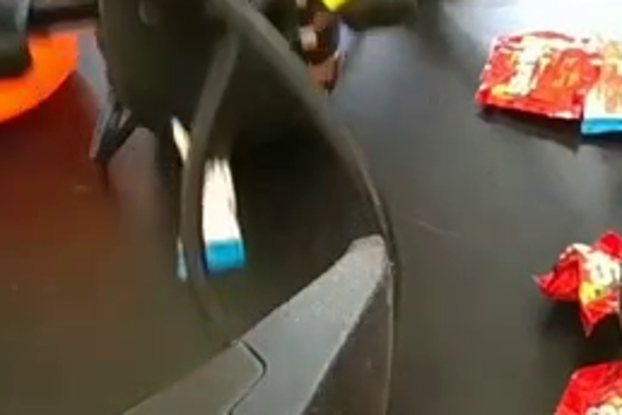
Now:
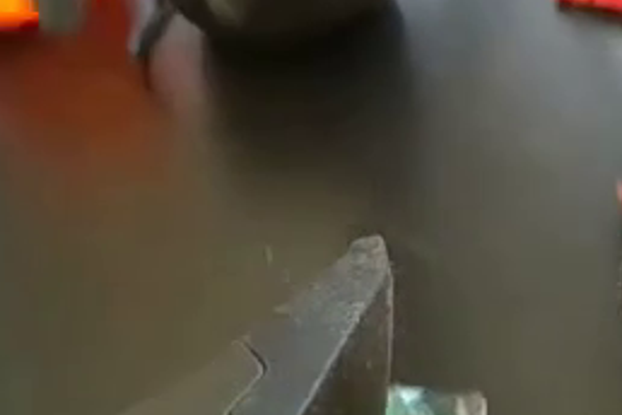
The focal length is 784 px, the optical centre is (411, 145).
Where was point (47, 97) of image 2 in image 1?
[8, 199]
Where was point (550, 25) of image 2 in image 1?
[476, 129]
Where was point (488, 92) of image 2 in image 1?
[420, 191]
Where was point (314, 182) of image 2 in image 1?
[263, 275]
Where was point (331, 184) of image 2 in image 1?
[278, 277]
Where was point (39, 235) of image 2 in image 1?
[1, 330]
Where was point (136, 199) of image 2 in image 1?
[95, 294]
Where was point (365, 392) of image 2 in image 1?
on the gripper
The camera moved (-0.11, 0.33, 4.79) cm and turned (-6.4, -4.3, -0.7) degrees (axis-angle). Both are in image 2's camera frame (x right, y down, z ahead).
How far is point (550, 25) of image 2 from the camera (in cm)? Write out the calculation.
Same point in image 1: (476, 129)
Lens distortion: small
With the camera's turn undone = (476, 129) rotated by (6.4, 4.3, 0.7) degrees = (537, 41)
Shift in y = 41 - 25 = 16 px
Pixels from centre = 41 - 145 = -104 px
Depth = (focal length * move down - pixels from centre * move ahead) / shift = (784 * 0.33 - (-104) * 4.79) / 16 = (258.72 - (-498.16)) / 16 = 756.88 / 16 = 47.3 cm
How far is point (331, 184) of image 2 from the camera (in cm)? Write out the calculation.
Same point in image 1: (278, 277)
Lens distortion: small
With the camera's turn undone = (278, 277) rotated by (6.4, 4.3, 0.7) degrees = (338, 186)
Shift in x = 338 - 331 = 7 px, too small to triangulate
Estimated depth ≈ 40.0 cm
